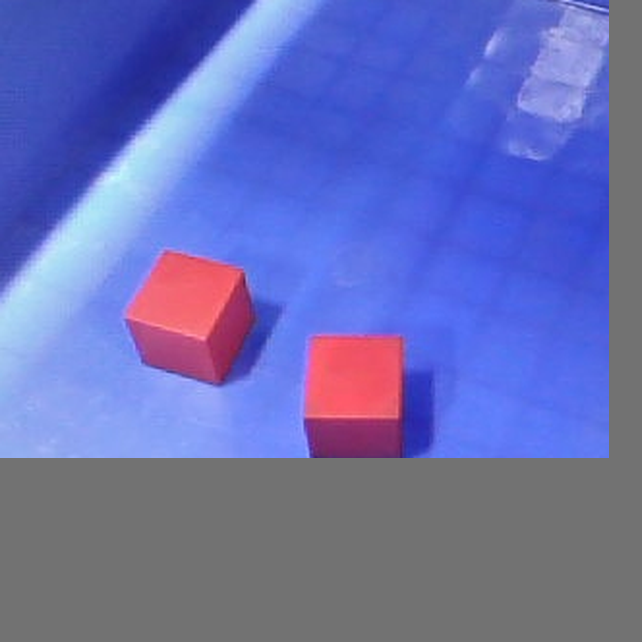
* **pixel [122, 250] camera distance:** 44.8 cm
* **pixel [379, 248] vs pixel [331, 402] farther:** pixel [379, 248]
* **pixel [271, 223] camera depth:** 45.4 cm
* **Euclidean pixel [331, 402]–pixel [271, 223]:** 13.2 cm
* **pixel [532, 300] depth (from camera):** 41.2 cm
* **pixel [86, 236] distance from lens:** 45.5 cm
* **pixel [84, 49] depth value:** 47.8 cm
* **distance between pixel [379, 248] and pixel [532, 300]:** 7.5 cm
